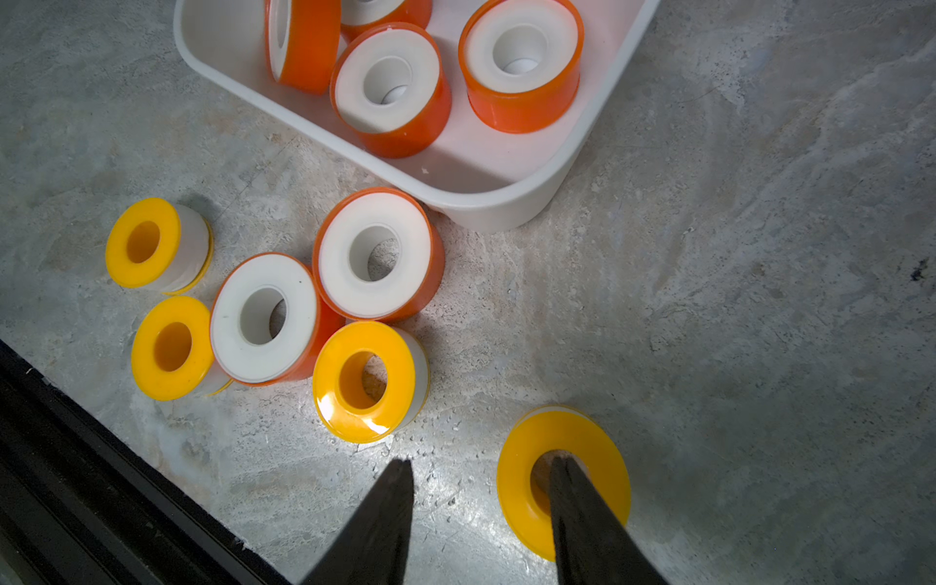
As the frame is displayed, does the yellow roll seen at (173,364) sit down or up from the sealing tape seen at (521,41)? Down.
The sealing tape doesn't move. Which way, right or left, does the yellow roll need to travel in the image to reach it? Right.
